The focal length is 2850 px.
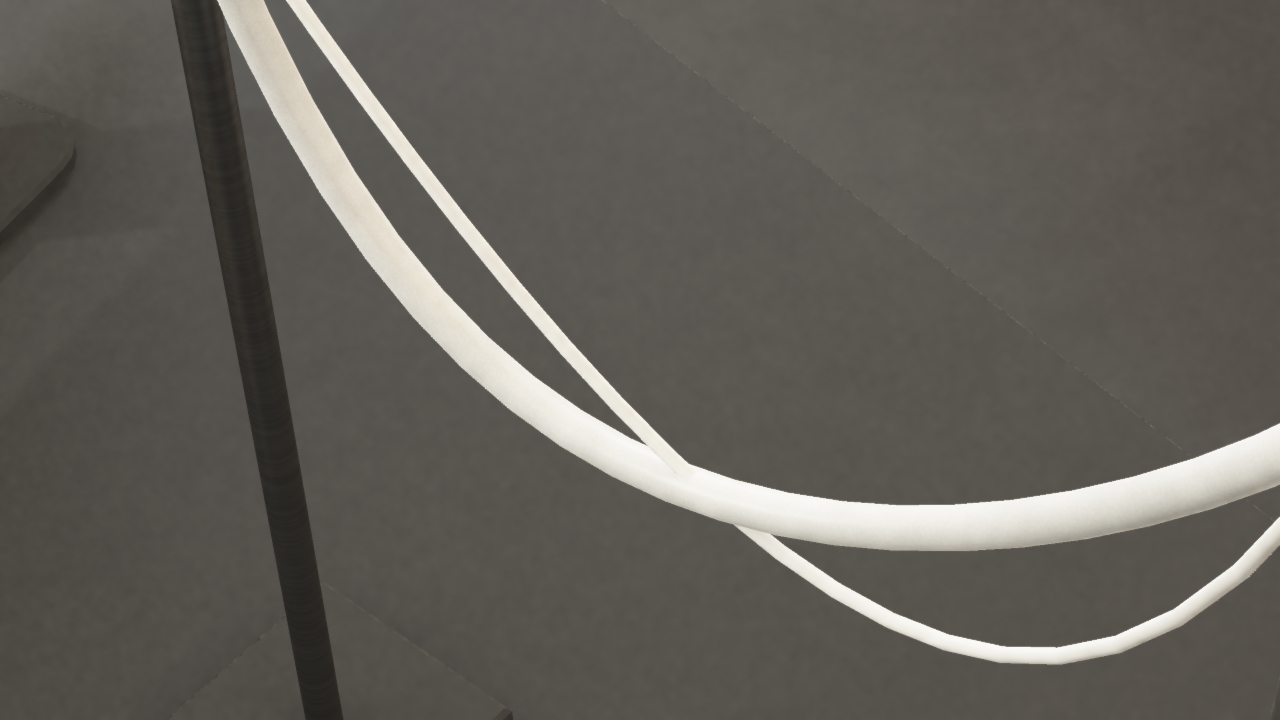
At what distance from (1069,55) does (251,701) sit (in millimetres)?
1369

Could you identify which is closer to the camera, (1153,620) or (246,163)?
(1153,620)

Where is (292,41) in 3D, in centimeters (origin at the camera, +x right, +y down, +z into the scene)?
(-15.6, -14.3, 128.2)

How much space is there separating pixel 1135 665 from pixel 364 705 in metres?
0.279

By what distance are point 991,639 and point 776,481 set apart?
0.109 m

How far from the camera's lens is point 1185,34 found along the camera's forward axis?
2.261 meters

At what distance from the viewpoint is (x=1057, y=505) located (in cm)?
63.8

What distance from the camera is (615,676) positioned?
40.89 inches

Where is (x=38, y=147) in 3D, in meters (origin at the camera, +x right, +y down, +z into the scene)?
(-0.258, -0.091, 1.224)

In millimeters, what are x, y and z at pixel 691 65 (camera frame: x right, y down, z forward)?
(41, -232, 2250)

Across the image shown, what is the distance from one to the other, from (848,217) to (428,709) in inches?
12.10

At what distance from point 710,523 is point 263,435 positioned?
0.250 metres

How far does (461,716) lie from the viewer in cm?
101.0

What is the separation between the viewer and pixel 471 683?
1022mm

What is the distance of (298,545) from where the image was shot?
0.926 meters

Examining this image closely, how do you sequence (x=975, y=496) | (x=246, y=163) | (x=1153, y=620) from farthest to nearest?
1. (x=975, y=496)
2. (x=246, y=163)
3. (x=1153, y=620)

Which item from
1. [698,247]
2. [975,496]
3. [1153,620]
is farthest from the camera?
[698,247]

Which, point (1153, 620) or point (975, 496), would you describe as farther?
point (975, 496)

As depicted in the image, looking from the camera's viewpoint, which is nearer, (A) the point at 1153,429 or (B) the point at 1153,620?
(B) the point at 1153,620

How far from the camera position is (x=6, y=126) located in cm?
123.4

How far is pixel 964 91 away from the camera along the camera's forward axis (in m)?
2.222

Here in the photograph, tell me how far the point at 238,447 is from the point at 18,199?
16.8cm

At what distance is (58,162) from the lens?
1217 millimetres
